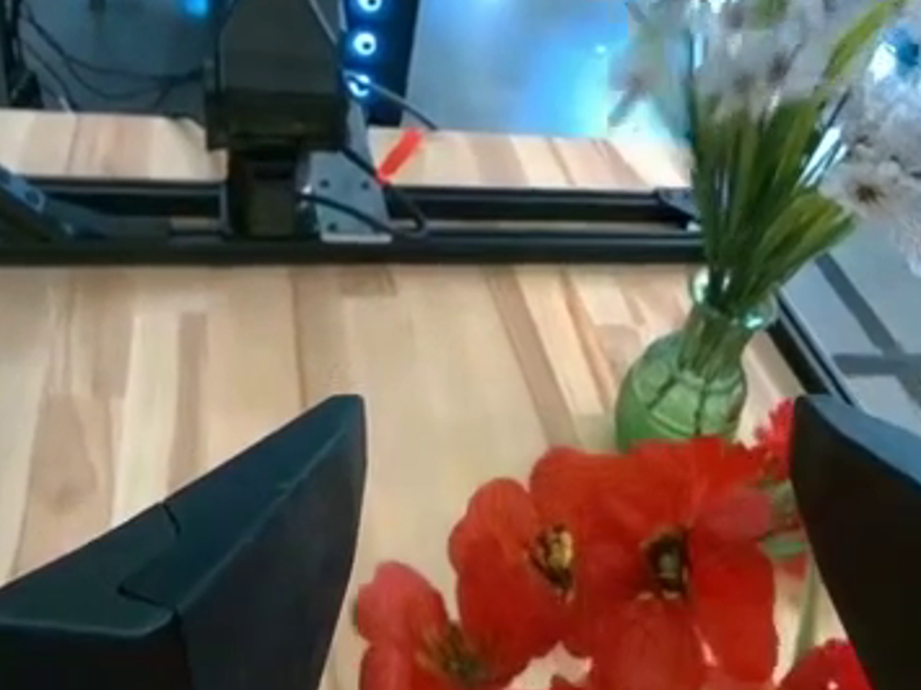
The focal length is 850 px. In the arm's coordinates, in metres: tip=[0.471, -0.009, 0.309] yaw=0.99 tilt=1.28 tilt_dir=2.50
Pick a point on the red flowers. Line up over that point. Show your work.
Red flowers: pixel (634, 597)
Going straight down, the gripper lands at: (571, 522)
Error right in the image ≈ 0.008 m
Error up in the image ≈ -0.010 m
Image right, in the arm's axes = (cos(yaw), sin(yaw)) = (cos(0.99), sin(0.99)) = (0.549, 0.836)
Image up, in the arm's axes = (-sin(yaw), cos(yaw)) = (-0.836, 0.549)
Move = error right × image right + error up × image up = 0.008 × (0.549, 0.836) + (-0.010) × (-0.836, 0.549) = (0.013, 0.001) m
New position = tip + move = (0.471, -0.009) + (0.013, 0.001) = (0.484, -0.008) m
Length of the move = √(0.013² + 0.001²) = 0.013 m
Lined up to begin with (within 0.02 m)? 0.013 < 0.02, so yes
